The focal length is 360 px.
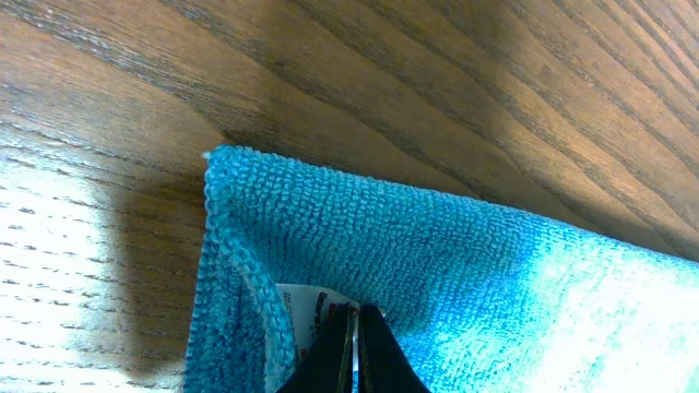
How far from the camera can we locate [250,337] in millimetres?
86

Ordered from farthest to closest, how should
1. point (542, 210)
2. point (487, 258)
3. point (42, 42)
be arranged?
point (542, 210)
point (487, 258)
point (42, 42)

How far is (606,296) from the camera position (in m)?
0.13

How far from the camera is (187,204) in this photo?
0.08 m

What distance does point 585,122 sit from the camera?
0.406 ft

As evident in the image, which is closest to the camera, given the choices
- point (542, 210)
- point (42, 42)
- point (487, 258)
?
point (42, 42)

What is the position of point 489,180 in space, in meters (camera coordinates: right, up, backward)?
(0.044, 0.005, -0.113)

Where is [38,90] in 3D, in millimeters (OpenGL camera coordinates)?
(-59, 20, -66)

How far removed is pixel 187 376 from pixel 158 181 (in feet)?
0.16

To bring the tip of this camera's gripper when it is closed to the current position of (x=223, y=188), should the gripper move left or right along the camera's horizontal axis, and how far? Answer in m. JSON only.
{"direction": "left", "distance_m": 0.027}

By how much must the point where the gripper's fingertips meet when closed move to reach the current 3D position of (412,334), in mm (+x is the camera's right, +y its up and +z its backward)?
(18, -6, -8)

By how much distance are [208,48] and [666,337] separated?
8.55 inches

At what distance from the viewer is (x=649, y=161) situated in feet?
0.47

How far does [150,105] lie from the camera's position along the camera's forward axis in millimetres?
73

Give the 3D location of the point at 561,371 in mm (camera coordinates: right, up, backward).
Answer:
(80, -67, -135)

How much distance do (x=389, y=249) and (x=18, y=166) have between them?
81mm

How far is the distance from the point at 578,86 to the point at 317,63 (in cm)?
9.1

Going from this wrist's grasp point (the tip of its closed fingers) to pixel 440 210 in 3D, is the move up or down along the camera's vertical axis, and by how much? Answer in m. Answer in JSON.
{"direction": "up", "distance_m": 0.030}

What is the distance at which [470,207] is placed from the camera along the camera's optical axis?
100mm

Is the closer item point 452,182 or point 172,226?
point 172,226

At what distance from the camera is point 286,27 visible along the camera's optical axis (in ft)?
0.26

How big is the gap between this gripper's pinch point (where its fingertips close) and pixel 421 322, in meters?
0.02

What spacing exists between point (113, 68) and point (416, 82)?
7.0 centimetres

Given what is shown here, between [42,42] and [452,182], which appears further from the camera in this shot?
[452,182]

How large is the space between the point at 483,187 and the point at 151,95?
0.09 meters

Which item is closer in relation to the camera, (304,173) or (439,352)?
(304,173)

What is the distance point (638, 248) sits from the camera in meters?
0.13
